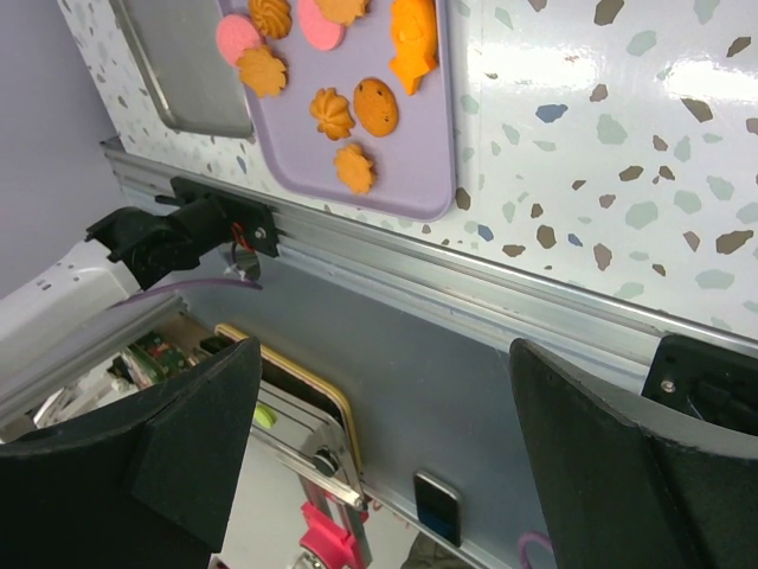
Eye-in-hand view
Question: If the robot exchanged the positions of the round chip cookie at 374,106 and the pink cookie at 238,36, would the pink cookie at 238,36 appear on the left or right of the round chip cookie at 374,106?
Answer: right

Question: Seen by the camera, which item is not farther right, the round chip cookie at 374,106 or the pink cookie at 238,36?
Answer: the pink cookie

